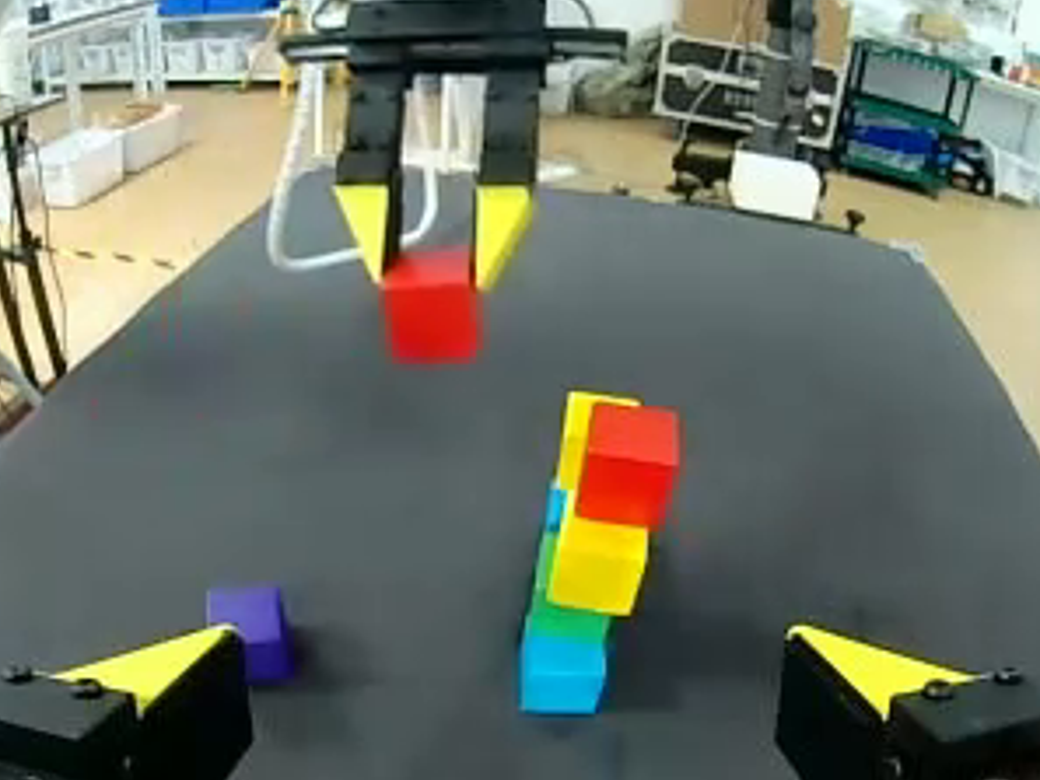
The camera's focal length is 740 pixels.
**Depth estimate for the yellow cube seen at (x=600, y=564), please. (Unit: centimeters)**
24.3 centimeters, roughly.

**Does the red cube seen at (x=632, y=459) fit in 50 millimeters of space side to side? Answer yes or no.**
Yes.

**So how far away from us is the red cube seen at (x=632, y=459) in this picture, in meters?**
The red cube seen at (x=632, y=459) sits about 0.235 meters away.

